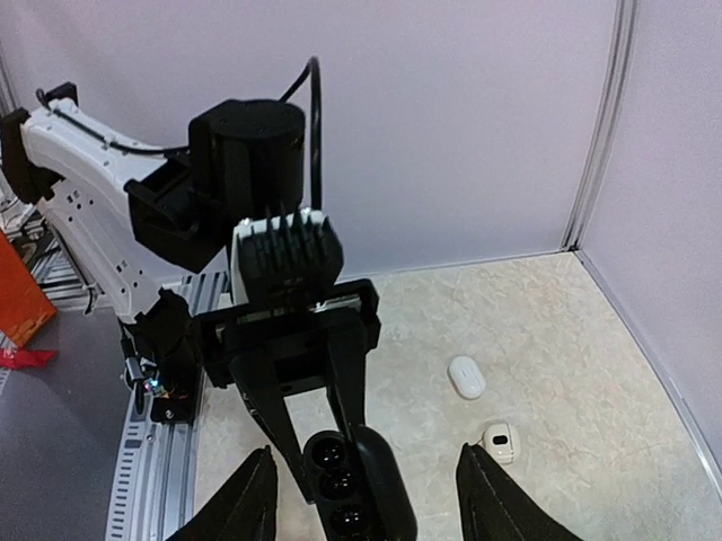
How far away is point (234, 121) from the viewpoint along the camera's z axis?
0.657 feet

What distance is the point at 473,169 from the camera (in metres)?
0.631

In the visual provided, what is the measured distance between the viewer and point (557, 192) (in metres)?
0.685

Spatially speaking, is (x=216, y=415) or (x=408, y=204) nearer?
(x=216, y=415)

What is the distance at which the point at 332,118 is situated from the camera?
540mm

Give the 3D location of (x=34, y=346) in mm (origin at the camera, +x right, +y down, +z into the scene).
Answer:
(-661, 156, 567)

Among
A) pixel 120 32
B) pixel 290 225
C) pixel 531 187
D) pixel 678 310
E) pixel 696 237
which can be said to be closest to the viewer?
pixel 290 225

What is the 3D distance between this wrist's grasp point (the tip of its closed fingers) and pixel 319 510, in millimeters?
71

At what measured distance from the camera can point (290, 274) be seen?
0.423 feet

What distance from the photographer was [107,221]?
1.282ft

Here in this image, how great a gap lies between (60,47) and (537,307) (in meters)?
0.875

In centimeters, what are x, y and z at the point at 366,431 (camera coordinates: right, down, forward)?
(0.1, 6.8, 15.2)

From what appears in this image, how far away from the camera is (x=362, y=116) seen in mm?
544

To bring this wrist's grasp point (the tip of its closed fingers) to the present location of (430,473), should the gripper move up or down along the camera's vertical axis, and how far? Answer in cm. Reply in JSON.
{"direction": "down", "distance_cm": 19.7}

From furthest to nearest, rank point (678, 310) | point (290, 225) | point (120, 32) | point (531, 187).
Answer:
1. point (531, 187)
2. point (678, 310)
3. point (120, 32)
4. point (290, 225)

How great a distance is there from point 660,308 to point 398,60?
1.897 ft

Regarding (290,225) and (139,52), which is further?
(139,52)

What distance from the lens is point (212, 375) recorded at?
20.0 centimetres

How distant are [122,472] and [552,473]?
572mm

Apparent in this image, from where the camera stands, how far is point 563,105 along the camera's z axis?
1.847 feet

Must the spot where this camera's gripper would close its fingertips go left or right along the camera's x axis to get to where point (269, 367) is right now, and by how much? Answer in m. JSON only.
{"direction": "left", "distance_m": 0.045}

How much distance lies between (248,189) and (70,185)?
303 millimetres

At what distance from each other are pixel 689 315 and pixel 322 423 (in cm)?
57.7

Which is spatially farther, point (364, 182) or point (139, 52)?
point (364, 182)

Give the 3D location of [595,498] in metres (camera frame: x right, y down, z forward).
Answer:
(0.292, 0.289, 0.362)

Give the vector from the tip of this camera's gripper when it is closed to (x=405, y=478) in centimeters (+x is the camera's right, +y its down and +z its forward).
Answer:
(5.1, 20.1, 32.4)

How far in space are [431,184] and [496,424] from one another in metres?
0.397
